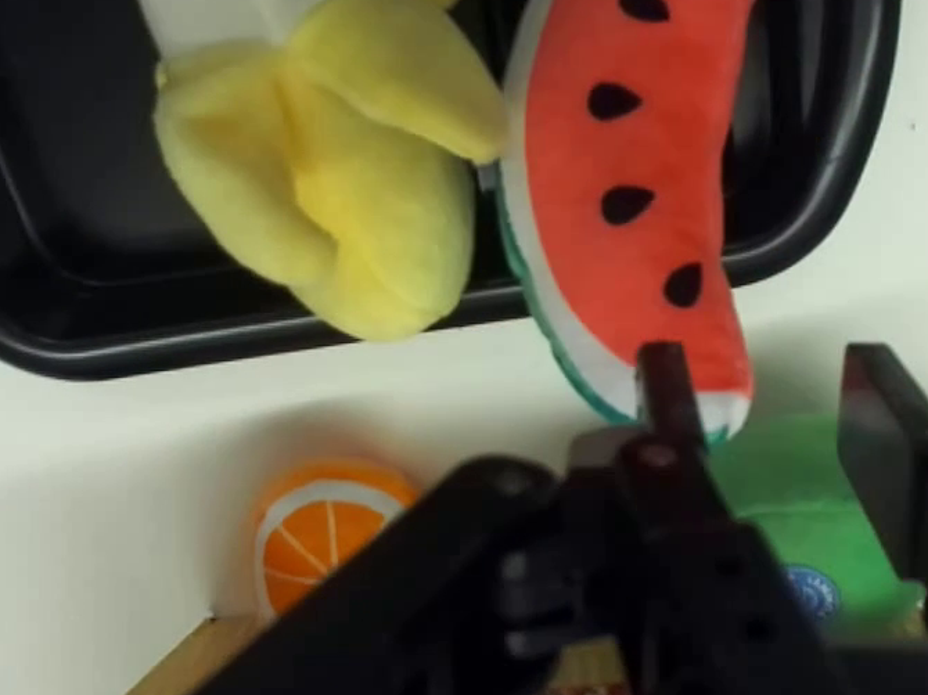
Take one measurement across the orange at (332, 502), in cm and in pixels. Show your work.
True size ≈ 4.4 cm
Opposite edges: (253, 569), (377, 465)
Size in the image = √((377 − 253)² + (569 − 465)²) = 162 px
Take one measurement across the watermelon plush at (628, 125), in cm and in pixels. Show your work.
True size ≈ 4.4 cm
Opposite edges: (512, 120), (726, 131)
Size in the image = √((726 − 512)² + (131 − 120)²) = 214 px
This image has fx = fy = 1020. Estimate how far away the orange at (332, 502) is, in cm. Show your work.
Distance from the camera = focal length × true size / size in the image = 1020 × 4.4 / 162 = 27.7 cm
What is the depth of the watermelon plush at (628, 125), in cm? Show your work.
Distance from the camera = focal length × true size / size in the image = 1020 × 4.4 / 214 = 21.0 cm
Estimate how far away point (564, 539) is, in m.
0.119
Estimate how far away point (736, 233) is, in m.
0.268
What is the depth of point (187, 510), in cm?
32.2
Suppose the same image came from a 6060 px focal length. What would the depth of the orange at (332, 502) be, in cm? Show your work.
Distance from the camera = focal length × true size / size in the image = 6060 × 4.4 / 162 = 164.6 cm
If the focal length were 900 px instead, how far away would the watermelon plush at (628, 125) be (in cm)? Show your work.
Distance from the camera = focal length × true size / size in the image = 900 × 4.4 / 214 = 18.5 cm
